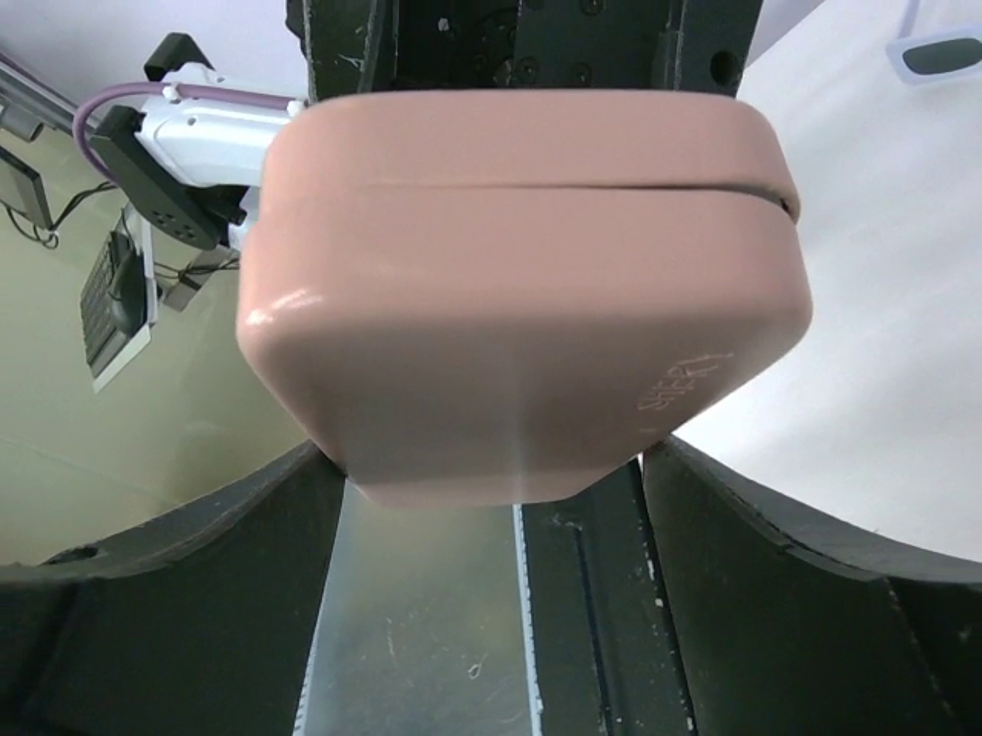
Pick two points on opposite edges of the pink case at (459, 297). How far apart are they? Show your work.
True span ≈ 6.1 cm
Opposite edges: (239, 301), (807, 291)
Apparent span = sqrt((807 - 239)^2 + (301 - 291)^2) = 568 px
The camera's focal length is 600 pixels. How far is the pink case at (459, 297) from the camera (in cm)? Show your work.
Depth = focal length * true span / apparent span = 600 * 6.1 / 568 = 6.4 cm
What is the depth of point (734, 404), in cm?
45.6
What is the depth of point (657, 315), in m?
0.063
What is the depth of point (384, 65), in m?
0.155
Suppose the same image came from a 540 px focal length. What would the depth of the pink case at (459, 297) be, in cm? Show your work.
Depth = focal length * true span / apparent span = 540 * 6.1 / 568 = 5.8 cm
